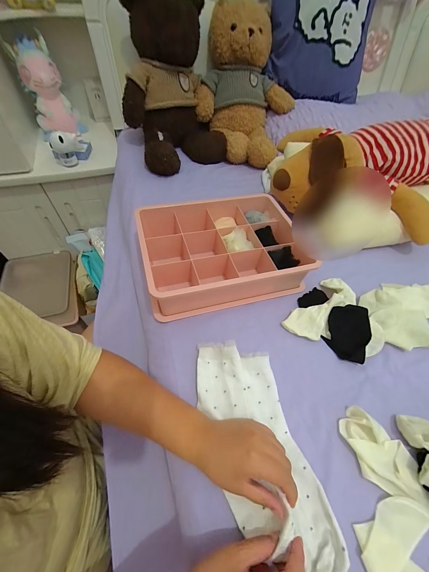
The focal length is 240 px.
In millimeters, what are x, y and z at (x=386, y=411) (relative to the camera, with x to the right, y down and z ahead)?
(261, 191, 350)

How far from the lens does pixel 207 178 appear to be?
2.297 ft

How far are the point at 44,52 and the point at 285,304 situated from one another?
0.98 m

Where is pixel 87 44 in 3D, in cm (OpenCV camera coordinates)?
(-38.4, -72.5, 73.9)

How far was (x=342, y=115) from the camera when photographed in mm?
788

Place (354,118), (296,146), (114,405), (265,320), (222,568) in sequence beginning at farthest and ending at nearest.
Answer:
(354,118) > (296,146) > (265,320) > (114,405) > (222,568)

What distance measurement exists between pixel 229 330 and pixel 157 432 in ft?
0.60

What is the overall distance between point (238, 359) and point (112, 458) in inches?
10.31

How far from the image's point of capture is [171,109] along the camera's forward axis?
0.69 meters

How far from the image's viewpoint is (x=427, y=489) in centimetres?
28.0

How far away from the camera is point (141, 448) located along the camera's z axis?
1.245ft

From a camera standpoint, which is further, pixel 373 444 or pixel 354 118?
pixel 354 118

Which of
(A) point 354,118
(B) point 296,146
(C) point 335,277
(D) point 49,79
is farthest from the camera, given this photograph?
(A) point 354,118

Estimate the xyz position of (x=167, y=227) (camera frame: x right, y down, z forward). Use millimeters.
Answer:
(-100, -122, 508)

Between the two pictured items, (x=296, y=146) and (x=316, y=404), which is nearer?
(x=316, y=404)

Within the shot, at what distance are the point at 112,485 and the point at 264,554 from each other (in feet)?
0.81

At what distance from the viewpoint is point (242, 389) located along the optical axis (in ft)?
1.11

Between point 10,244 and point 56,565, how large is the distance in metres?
0.92

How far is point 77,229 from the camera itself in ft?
2.85

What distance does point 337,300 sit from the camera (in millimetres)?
417

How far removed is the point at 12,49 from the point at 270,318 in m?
1.00

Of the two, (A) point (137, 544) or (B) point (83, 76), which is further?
(B) point (83, 76)

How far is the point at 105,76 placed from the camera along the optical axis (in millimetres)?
769
